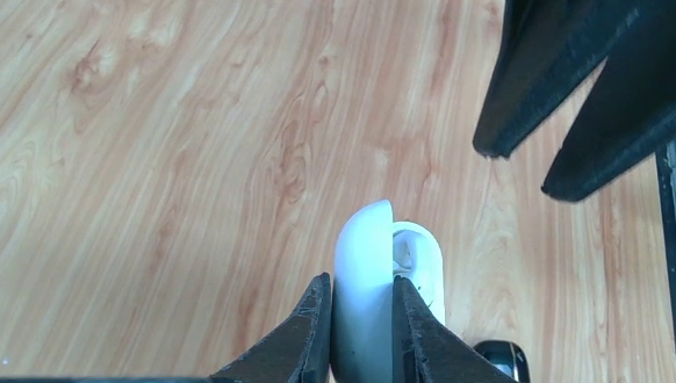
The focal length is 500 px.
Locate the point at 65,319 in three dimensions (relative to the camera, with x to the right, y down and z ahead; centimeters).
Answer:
(-18.2, 8.6, 33.9)

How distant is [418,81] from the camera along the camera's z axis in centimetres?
51.1

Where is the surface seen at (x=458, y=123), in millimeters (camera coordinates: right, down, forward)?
(119, -66, 494)

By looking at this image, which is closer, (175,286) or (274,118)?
(175,286)

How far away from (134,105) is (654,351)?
492 mm

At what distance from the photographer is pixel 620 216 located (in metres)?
0.476

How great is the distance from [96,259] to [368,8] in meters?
0.367

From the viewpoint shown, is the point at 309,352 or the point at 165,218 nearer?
the point at 309,352

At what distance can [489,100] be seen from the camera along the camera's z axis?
125mm

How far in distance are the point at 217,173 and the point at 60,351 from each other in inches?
6.64

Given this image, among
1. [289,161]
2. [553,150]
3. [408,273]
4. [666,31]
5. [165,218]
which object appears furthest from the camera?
[553,150]

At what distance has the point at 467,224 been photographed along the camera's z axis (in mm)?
438

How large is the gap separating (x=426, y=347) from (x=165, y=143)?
14.63 inches

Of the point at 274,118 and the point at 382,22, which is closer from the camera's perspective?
the point at 274,118

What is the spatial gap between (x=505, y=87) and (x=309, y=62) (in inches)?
15.47

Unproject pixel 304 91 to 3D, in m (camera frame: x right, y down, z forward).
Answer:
(-0.030, -0.092, 0.476)

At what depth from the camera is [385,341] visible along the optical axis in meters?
0.124

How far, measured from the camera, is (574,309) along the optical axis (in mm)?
416

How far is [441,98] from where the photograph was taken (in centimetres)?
50.6

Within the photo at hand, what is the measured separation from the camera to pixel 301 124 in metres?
0.456

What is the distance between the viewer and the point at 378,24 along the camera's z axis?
540mm

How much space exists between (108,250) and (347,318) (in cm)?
29.2

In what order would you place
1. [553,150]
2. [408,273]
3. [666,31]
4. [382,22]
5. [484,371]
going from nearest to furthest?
[484,371]
[666,31]
[408,273]
[553,150]
[382,22]
